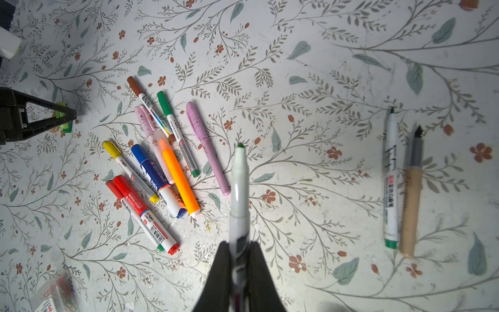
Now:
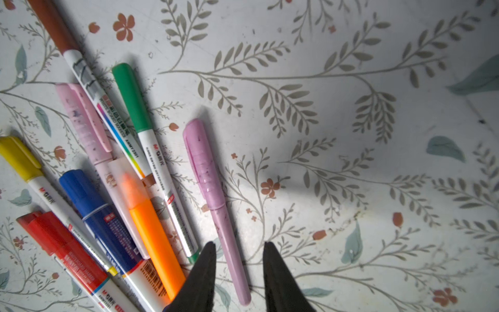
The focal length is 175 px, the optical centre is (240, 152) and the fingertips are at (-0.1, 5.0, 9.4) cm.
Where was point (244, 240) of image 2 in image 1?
[221, 158]
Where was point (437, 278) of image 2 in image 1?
[324, 143]
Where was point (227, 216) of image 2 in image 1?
[209, 143]
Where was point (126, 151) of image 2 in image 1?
[161, 125]
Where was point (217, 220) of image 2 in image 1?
[204, 146]
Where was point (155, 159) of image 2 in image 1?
[174, 125]
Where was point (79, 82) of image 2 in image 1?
[143, 103]
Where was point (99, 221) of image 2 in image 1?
[148, 163]
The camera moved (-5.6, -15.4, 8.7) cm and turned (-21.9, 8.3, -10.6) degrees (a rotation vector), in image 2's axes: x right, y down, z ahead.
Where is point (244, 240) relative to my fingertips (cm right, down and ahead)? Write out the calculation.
Match in image 1: (221, 158)
Lens distortion: small
Corrected for the turn = (221, 158) rotated by (21.9, -8.3, 10.6) degrees = (198, 81)
Parallax in y = 81 - 240 = -159 px
Pixels from centre = 81 - 152 = -71 px
Depth = (focal length * move down - pixels from centre * move ahead) / parallax = (175 * (-15.4) - (-71) * 8.7) / (-159) = (-2695 - (-617.7)) / (-159) = -2077.3 / (-159) = 13.1 cm
Right of the camera: about 0.3 cm
Down from the camera: about 6.2 cm
Offset = (right, down, depth) - fingertips = (0.3, 6.2, 13.1) - (-0.1, 5.0, 9.4) = (0.4, 1.2, 3.7) cm
Would closing now pinch that exact spot? no
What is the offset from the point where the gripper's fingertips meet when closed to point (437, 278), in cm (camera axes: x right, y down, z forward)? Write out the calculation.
Match in image 1: (324, 143)
Lens distortion: small
Corrected for the turn = (324, 143) rotated by (21.9, -8.3, 10.6) degrees = (306, 89)
Parallax in y = 89 - 278 = -189 px
Pixels from centre = 89 - 152 = -63 px
Depth = (focal length * move down - pixels from centre * move ahead) / parallax = (175 * (-15.4) - (-63) * 8.7) / (-189) = (-2695 - (-548.1)) / (-189) = -2146.9 / (-189) = 11.4 cm
Right of the camera: about 12.9 cm
Down from the camera: about 7.7 cm
Offset = (right, down, depth) - fingertips = (12.9, 7.7, 11.4) - (-0.1, 5.0, 9.4) = (13.0, 2.7, 2.0) cm
Would closing now pinch that exact spot? no
